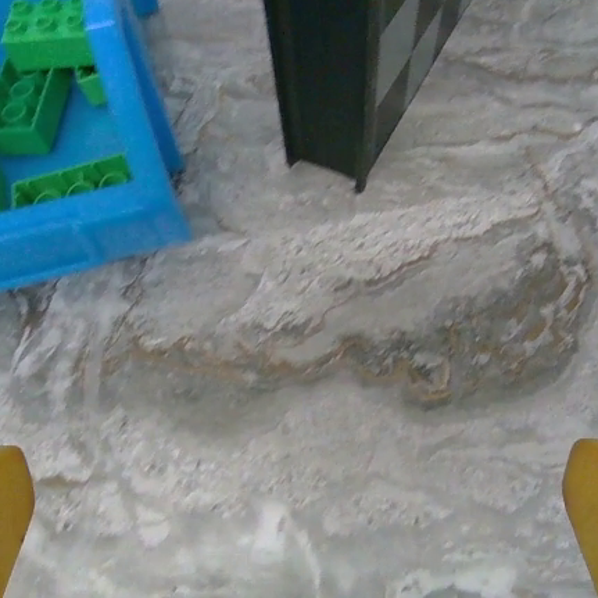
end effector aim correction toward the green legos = 15.9 centimetres left, 2.6 centimetres up
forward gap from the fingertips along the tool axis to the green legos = 23.2 centimetres
